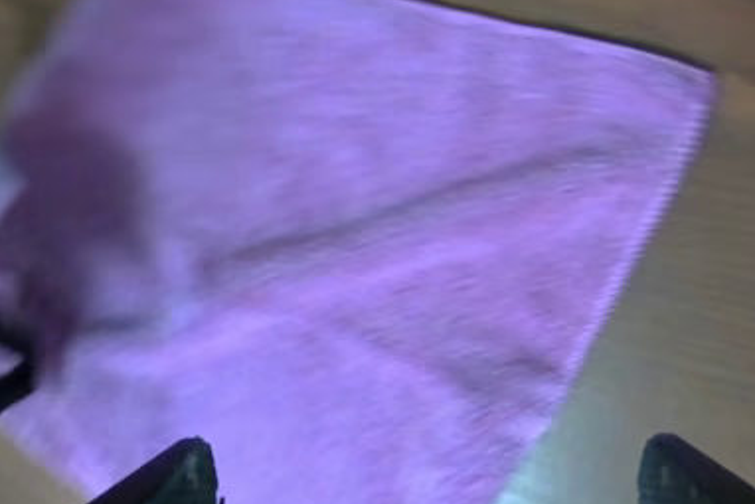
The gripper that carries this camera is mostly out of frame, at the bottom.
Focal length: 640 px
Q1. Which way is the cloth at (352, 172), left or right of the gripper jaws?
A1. Left

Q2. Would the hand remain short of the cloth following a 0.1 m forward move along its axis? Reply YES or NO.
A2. YES

